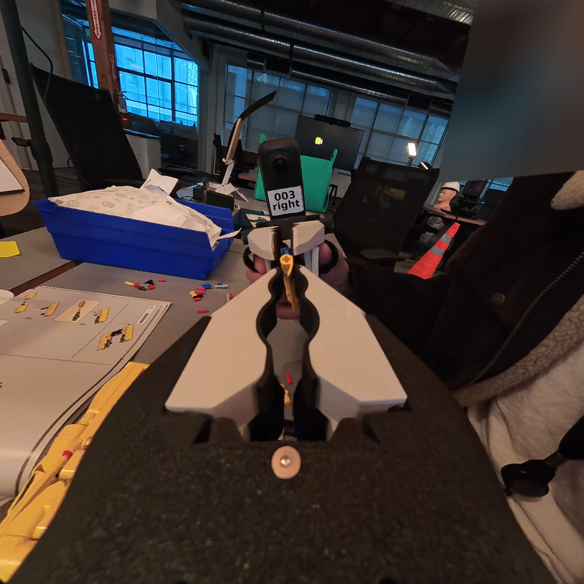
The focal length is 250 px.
Estimate the camera's range to the table @ column 95, row 272. Report lengths in millimeters. Roughly is fine.
=> 438
Depth of the blue bin @ column 135, row 237 from the viewer? Report lengths in millimeters. Roughly is fine.
=> 429
how far is the surface at column 103, row 82 from the blue bin @ column 135, row 237 in real life
Report lengths in millimeters. Roughly is fine.
=> 4369
depth from camera for the surface at column 441, row 297
Report lengths in millimeters. Roughly is fine.
=> 353
I'd like to know which is nearer the camera: the surface at column 37, row 352 or the surface at column 117, row 233.
=> surface at column 37, row 352
Pick the farther one: the surface at column 89, row 328 or the surface at column 103, row 82.
=> surface at column 103, row 82
